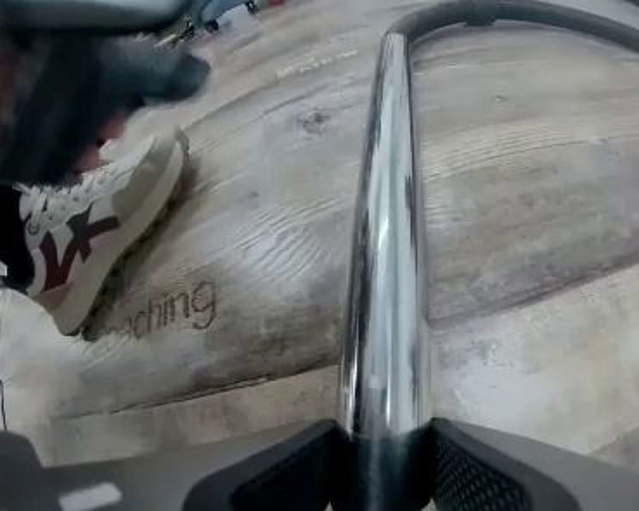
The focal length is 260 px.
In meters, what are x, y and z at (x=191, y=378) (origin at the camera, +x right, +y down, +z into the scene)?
(-0.106, 0.093, 0.193)

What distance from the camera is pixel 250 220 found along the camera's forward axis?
24.2 cm

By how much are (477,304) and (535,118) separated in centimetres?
19.7

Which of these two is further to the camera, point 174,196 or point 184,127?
point 184,127

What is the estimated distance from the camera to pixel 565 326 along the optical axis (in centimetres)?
10.7

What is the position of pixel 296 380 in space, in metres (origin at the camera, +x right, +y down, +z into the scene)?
(-0.017, 0.079, 0.159)

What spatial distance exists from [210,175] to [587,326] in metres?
0.38

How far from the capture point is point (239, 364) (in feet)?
0.59

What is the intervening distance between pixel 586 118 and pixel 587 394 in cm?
25.5

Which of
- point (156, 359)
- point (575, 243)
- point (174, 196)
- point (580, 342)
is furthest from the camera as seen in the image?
point (174, 196)

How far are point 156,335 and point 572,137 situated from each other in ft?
1.37

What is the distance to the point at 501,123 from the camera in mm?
193

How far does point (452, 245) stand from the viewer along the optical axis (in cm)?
15.9

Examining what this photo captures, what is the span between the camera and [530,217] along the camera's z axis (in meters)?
0.14

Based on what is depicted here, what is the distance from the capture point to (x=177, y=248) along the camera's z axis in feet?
0.89

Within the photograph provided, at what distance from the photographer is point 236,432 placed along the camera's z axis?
0.521 feet

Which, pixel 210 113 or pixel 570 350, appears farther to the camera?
pixel 210 113

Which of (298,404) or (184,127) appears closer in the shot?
(298,404)

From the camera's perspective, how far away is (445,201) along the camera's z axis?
0.18 meters

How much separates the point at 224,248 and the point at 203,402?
0.423 feet

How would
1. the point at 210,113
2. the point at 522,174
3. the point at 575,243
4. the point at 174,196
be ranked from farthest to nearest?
the point at 210,113 > the point at 174,196 > the point at 522,174 > the point at 575,243

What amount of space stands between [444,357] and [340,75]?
353 mm

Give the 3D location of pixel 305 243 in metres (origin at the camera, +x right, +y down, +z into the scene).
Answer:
(-0.011, -0.009, 0.205)
